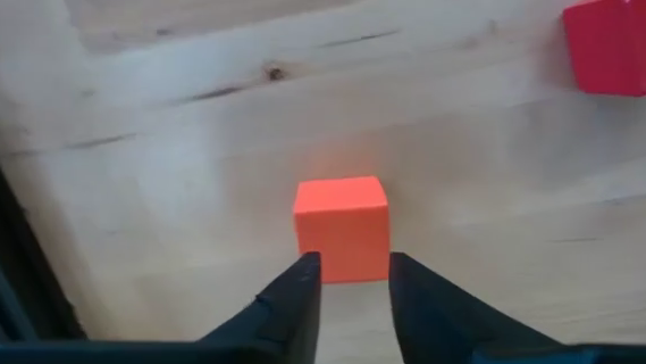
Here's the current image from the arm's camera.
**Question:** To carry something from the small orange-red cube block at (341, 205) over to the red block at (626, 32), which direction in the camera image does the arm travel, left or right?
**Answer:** Right.

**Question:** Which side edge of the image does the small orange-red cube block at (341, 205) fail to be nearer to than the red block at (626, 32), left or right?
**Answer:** Right.

